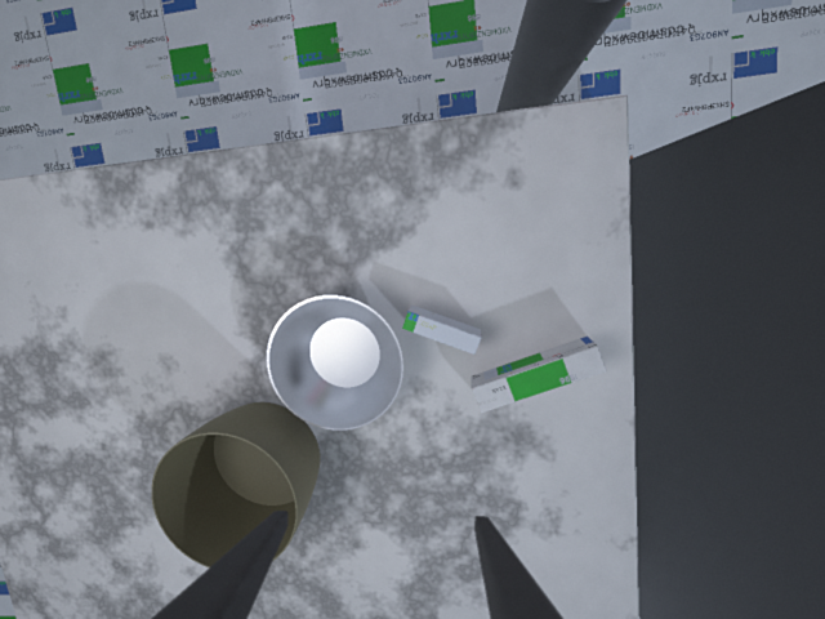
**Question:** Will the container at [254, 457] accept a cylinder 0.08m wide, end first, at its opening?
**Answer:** Yes.

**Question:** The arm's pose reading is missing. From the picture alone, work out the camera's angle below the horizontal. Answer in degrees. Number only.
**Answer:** 78

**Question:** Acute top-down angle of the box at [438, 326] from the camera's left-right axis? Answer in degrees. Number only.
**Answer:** 19

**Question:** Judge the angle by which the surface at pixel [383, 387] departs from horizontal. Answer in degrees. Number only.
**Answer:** 51

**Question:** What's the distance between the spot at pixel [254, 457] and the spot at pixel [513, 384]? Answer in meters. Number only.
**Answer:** 0.29

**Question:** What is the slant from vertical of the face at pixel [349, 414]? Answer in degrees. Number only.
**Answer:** 33

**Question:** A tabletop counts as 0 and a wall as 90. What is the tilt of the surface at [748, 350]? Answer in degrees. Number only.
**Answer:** 90

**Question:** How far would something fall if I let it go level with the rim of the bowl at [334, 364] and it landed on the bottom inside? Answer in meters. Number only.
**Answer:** 0.04

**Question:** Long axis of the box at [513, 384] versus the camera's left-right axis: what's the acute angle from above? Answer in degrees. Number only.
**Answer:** 22

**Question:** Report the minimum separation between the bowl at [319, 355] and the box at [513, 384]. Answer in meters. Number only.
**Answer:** 0.06

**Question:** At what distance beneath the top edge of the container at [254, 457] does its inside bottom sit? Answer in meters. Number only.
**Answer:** 0.09

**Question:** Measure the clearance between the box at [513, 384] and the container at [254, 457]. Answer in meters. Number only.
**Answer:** 0.17

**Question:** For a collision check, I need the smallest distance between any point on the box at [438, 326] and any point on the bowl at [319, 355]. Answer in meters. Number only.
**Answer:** 0.01

